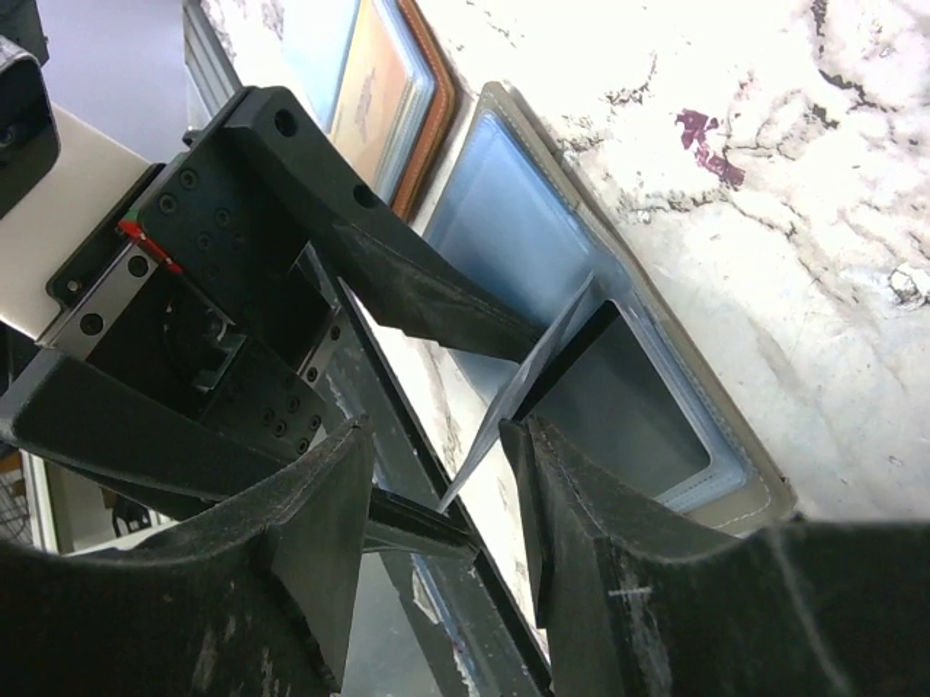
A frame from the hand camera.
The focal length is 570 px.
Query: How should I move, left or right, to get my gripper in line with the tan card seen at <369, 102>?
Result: left
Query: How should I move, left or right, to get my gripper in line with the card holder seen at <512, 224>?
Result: right
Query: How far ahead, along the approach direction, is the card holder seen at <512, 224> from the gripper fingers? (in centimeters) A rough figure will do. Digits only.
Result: 8
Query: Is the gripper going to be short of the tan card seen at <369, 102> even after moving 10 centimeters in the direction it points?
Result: Yes
